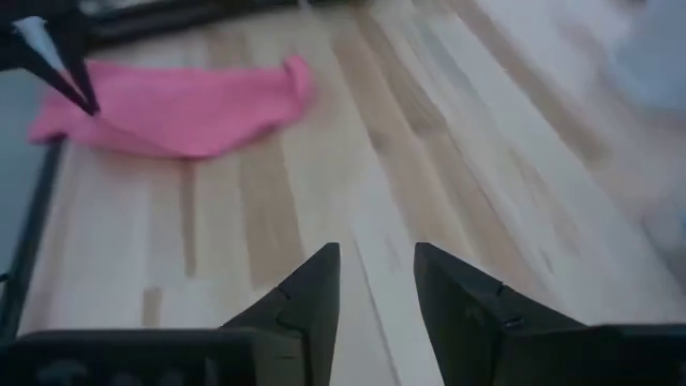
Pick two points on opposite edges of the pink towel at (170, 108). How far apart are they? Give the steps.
Actual size ~ 30.9 cm
Edge pixels: (41, 111), (307, 105)
Apparent size = sqrt((307 - 41)**2 + (111 - 105)**2) = 266 px
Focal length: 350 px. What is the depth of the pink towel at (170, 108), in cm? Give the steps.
Depth = focal length * actual size / apparent size = 350 * 30.9 / 266 = 40.7 cm
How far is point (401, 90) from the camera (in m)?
0.389
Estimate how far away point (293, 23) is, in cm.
47.5
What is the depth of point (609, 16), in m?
0.443
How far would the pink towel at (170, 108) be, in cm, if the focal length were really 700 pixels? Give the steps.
Depth = focal length * actual size / apparent size = 700 * 30.9 / 266 = 81.3 cm
